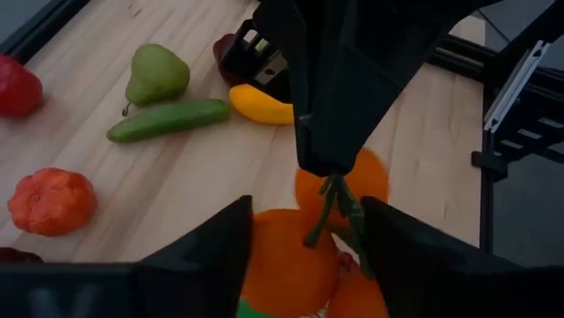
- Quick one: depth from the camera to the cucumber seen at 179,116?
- Approximately 39.0 centimetres.
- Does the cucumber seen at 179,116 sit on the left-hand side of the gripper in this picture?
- Yes.
